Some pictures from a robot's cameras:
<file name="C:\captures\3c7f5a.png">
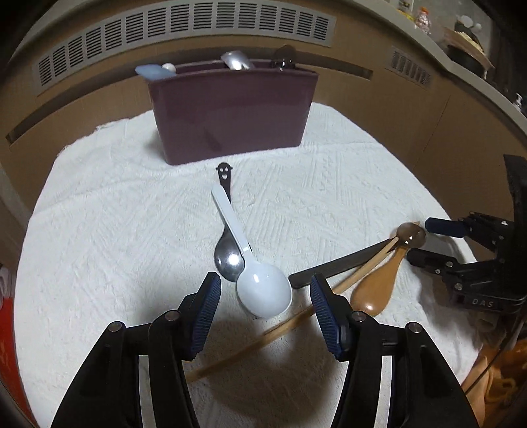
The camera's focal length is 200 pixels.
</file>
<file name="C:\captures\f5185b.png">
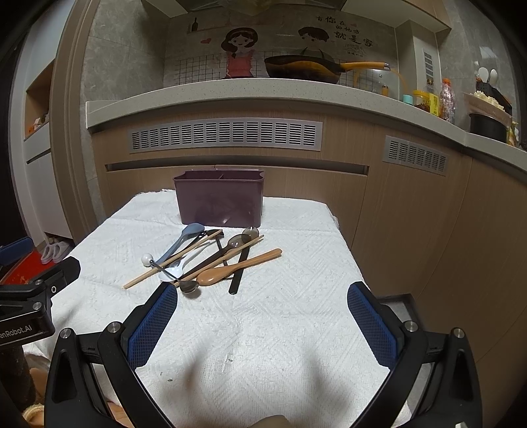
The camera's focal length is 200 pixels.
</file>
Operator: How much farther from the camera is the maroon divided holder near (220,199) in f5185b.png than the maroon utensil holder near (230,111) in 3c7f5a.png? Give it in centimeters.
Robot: 20.5 centimeters
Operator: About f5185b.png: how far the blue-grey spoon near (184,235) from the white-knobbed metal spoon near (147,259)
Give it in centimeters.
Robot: 9.0 centimeters
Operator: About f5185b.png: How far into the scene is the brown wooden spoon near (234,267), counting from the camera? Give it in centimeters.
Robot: 29.5 centimeters
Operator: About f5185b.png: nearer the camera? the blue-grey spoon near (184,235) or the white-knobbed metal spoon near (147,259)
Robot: the white-knobbed metal spoon
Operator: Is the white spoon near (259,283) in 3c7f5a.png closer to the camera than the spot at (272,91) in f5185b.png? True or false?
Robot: true
